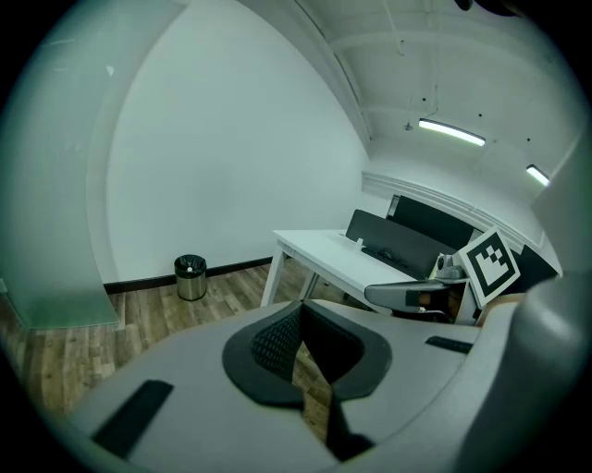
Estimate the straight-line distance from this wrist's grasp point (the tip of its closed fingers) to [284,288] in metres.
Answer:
1.454

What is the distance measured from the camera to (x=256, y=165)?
1159 mm

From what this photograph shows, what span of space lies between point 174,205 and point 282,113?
4.089 ft

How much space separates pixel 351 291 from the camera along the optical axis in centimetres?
48.8

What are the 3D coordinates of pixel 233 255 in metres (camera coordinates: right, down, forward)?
(-0.667, 0.217, 1.367)

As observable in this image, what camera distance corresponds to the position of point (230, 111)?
0.778m

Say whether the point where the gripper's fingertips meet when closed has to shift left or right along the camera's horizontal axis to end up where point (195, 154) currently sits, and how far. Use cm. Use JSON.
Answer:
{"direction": "left", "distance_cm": 71.2}

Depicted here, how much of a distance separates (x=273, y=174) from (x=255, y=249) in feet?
2.804

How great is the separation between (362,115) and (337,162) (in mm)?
1616

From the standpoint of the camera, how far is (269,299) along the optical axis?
797 mm

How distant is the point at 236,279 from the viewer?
4.381 feet

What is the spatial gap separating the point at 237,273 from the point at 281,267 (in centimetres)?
92.0

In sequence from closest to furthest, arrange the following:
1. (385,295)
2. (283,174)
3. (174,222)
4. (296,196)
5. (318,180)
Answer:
(385,295)
(174,222)
(283,174)
(296,196)
(318,180)

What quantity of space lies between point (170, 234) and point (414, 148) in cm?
479.3

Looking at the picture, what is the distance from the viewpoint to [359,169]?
2.916 m

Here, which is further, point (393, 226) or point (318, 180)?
point (318, 180)

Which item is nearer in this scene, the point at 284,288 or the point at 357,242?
the point at 357,242

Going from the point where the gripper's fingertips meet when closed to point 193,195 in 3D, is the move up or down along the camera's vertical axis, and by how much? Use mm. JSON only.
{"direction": "up", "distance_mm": 342}

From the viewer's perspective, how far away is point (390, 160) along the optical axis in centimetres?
298.4

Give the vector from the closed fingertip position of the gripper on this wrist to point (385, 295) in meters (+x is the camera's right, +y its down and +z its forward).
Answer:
(0.104, 0.024, 0.044)

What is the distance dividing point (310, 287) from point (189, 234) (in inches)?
45.08

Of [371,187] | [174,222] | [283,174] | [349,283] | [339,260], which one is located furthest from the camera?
[371,187]

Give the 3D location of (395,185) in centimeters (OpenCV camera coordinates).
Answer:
(240.1, -122.1, 293.3)

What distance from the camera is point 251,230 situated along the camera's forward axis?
1411mm

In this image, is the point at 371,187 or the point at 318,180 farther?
the point at 371,187

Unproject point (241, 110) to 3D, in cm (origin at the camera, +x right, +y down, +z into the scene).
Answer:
(-43.5, -96.9, 82.9)

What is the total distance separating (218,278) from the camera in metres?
1.249
